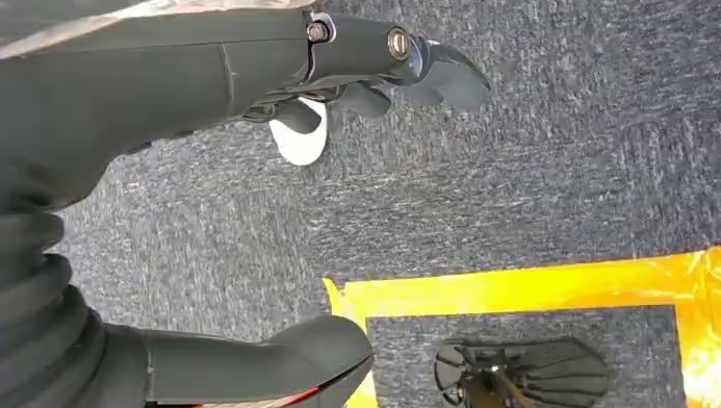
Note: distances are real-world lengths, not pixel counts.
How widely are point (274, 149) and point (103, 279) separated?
58.4 cm

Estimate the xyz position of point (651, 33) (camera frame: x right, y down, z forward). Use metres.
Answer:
(0.350, -0.205, 0.522)

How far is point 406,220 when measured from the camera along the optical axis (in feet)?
2.259

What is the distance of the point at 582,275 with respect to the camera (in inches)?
22.62

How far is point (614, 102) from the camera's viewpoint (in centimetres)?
54.5

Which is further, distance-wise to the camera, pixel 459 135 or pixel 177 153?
pixel 177 153

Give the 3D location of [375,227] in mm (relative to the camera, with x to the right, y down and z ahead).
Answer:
(24, 38, 715)

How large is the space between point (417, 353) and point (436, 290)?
0.354 ft

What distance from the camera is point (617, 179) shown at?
1.801 ft

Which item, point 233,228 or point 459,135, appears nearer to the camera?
point 459,135

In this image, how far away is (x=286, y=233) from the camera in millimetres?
800

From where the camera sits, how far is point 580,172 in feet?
1.864

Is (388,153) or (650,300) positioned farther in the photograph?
(388,153)

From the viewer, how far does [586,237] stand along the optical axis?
1.868 feet

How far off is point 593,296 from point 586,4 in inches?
14.70

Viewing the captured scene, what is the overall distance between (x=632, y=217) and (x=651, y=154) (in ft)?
0.261

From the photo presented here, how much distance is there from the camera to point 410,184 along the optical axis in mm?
681

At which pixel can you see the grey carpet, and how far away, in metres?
(601,111), 0.552 metres
